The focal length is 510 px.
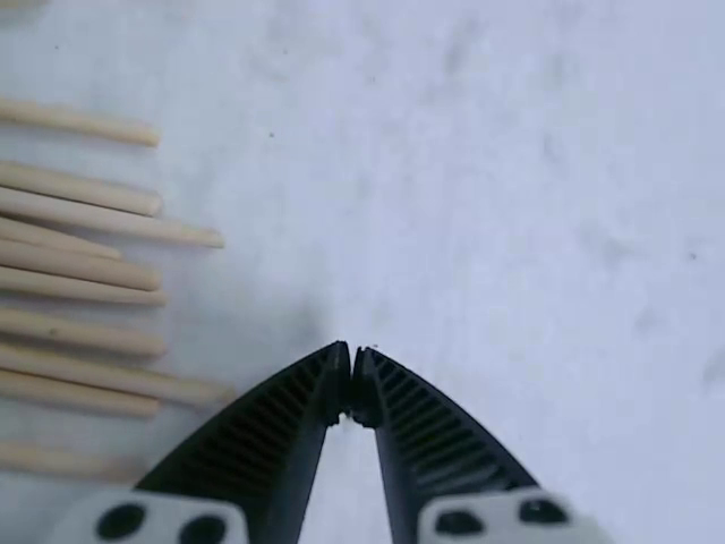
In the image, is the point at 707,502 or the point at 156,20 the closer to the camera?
the point at 156,20

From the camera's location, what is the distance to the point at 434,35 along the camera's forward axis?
158 mm

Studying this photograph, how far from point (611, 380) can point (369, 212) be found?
100mm

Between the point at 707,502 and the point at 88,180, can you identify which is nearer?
the point at 88,180

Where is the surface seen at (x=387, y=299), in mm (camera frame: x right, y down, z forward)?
(9, 10, 149)

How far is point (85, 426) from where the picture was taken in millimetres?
125

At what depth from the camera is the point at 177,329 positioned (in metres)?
0.132

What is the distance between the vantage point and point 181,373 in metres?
0.132

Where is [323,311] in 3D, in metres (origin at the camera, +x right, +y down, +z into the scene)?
(-0.009, 0.013, 0.143)

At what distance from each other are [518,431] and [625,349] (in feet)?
0.160

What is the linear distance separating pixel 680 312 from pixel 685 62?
0.299 feet

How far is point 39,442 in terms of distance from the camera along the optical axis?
122mm

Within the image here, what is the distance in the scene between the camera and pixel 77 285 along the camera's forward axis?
4.94 inches

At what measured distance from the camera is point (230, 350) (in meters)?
0.136

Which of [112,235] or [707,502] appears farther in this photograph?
[707,502]

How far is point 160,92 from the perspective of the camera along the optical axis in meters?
0.133

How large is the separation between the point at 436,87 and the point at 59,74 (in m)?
0.102

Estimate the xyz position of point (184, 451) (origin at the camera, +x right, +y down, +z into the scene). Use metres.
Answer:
(-0.030, 0.033, 0.090)

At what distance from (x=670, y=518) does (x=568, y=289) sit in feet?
0.296

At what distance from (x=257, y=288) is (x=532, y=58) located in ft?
0.377

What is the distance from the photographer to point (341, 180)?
0.484 feet
